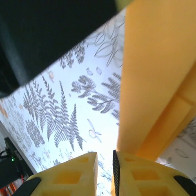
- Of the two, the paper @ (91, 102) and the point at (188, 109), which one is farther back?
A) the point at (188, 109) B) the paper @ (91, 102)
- B)
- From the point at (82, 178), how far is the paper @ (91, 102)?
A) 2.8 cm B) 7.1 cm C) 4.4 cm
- B)
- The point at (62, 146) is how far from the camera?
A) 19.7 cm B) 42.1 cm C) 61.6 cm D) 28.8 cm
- A)
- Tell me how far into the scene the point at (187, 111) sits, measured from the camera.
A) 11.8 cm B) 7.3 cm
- B)
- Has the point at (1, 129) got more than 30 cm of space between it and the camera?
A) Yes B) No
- A)
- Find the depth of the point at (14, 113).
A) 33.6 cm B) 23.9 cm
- A)
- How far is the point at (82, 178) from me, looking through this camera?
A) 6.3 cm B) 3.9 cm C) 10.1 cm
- A)
